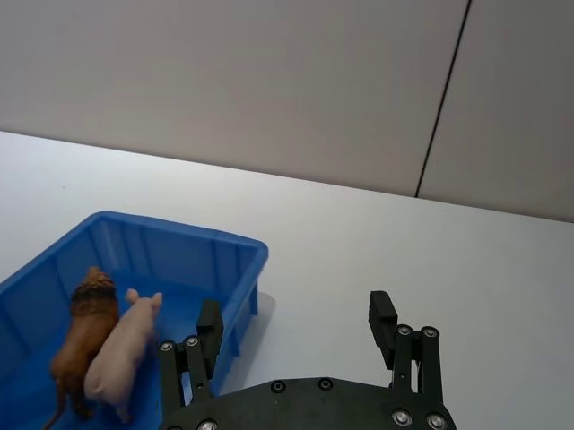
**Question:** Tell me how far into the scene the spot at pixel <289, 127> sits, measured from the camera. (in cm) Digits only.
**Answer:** 52.1

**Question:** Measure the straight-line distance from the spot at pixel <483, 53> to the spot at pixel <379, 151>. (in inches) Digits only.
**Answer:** 6.6

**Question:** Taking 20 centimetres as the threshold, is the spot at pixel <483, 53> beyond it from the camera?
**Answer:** Yep

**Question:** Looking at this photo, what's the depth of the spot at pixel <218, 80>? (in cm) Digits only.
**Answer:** 51.1

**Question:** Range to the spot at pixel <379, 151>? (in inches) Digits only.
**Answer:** 19.8

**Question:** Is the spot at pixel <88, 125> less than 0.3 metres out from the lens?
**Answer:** Nope

